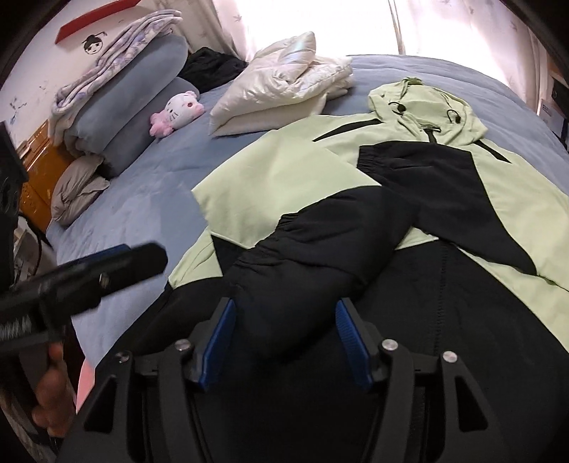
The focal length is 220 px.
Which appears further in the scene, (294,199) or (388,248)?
(294,199)

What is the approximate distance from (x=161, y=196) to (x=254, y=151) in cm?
21.6

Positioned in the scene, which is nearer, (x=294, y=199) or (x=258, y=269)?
(x=258, y=269)

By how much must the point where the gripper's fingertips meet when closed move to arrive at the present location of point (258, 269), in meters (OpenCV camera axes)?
(-0.022, -0.018, 0.039)

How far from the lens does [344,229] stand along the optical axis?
0.170m

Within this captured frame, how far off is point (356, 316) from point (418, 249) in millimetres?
123

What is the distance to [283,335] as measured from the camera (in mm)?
136

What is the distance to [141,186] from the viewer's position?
454 millimetres

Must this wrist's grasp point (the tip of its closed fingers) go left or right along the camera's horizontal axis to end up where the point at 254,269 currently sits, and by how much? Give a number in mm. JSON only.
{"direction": "left", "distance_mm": 26}

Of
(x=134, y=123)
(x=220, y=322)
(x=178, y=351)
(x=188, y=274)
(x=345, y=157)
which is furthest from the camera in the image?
(x=134, y=123)

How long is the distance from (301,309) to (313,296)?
0.46 inches

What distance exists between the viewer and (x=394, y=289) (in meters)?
0.162

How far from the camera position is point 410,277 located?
164 millimetres

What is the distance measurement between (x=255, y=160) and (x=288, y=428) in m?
0.314

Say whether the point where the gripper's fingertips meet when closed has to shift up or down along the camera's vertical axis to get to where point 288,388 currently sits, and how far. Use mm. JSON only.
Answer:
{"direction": "down", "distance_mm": 69}

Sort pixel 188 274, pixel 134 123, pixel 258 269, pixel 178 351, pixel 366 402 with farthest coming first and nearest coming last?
pixel 134 123
pixel 188 274
pixel 258 269
pixel 366 402
pixel 178 351

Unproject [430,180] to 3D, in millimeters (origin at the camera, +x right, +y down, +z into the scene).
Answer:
(174, -79, 212)

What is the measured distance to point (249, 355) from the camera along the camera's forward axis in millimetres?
158

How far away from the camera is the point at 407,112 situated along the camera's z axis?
30.2 centimetres

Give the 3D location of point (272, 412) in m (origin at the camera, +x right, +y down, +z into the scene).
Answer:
(-0.010, 0.124, 0.126)

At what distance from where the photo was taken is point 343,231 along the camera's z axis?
169 millimetres

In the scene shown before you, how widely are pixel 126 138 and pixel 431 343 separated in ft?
3.207

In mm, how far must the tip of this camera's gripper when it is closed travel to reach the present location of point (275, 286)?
25

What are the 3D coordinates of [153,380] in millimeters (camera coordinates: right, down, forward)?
(-51, 52, 60)

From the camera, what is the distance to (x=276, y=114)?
0.369 m

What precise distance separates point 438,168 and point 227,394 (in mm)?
341

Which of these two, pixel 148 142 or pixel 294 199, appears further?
pixel 148 142
